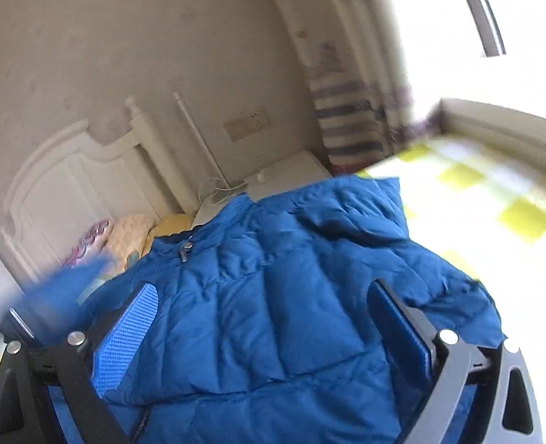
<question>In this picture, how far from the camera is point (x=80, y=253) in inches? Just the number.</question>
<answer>33.1</answer>
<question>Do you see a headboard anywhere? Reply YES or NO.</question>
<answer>YES</answer>
